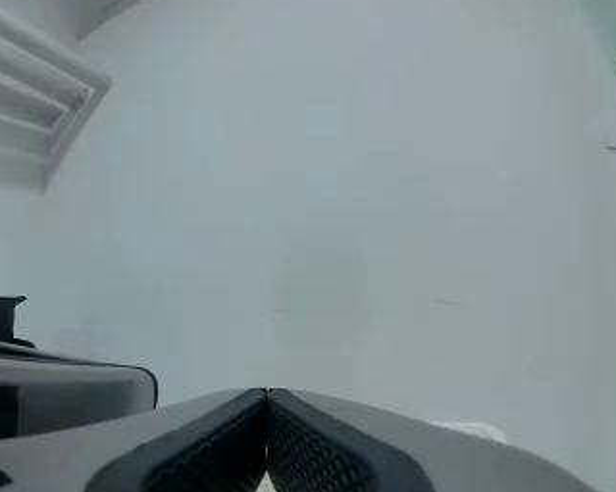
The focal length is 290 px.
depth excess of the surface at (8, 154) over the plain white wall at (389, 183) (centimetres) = 17
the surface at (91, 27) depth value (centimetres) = 128
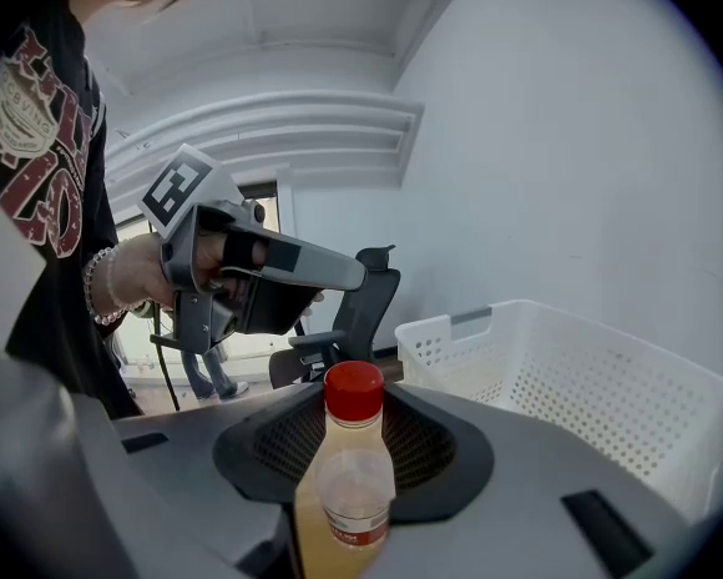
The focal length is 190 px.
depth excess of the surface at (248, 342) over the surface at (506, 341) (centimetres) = 144
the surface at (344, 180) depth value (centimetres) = 146
